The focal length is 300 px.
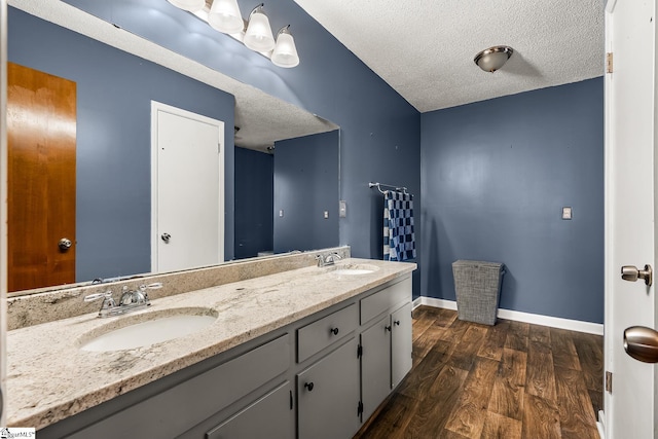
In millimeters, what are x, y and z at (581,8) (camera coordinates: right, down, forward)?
(1619, -1352, 1923)

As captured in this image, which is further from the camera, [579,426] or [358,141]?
[358,141]

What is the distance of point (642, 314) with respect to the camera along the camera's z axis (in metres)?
0.85

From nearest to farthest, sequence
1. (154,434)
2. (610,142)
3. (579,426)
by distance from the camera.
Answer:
1. (154,434)
2. (610,142)
3. (579,426)

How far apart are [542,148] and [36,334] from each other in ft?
12.8

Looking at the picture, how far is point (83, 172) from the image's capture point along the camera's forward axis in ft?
3.21

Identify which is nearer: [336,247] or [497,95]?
[336,247]

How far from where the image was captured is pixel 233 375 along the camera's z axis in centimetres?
80

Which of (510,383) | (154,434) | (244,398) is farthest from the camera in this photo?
(510,383)

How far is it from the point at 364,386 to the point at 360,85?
2263 mm

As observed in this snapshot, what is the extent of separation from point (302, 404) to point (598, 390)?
6.70 feet

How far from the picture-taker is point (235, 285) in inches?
54.9

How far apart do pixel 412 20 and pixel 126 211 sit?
2.08 metres

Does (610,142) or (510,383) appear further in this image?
(510,383)

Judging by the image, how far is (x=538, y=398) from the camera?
1.84m

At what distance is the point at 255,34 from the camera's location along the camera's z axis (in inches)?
58.6

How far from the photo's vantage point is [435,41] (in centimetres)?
228

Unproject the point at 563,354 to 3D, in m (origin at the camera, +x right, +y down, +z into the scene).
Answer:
(1.91, 1.10, 2.44)

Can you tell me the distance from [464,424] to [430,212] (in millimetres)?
2513

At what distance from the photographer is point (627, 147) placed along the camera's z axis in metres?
1.03

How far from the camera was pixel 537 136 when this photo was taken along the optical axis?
312 cm

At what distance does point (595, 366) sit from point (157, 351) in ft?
9.64

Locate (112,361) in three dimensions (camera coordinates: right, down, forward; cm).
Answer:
(-47, 31, 65)
